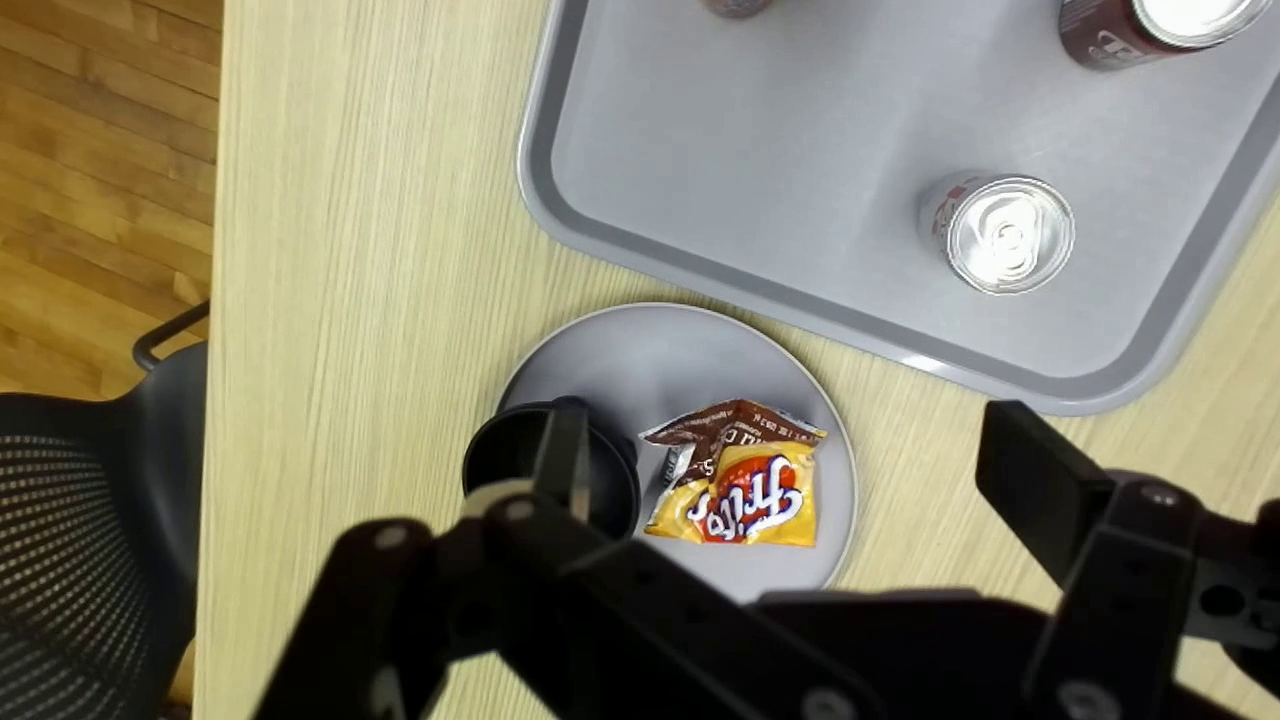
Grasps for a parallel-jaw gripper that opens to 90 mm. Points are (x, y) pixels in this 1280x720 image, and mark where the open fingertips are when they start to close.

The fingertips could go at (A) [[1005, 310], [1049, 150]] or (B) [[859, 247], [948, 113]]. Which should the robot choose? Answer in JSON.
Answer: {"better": "A", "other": "misses"}

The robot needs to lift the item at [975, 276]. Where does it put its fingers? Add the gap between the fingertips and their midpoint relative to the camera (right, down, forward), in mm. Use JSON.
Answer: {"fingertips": [[950, 294], [1039, 158]], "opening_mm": 76, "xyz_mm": [174, -62, 366]}

